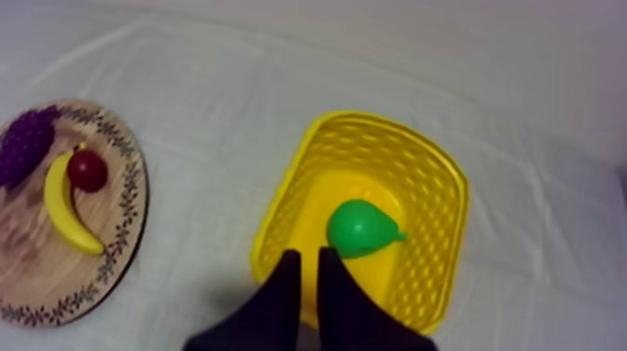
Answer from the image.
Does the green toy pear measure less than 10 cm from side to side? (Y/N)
Y.
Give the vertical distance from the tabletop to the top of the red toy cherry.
4.4 cm.
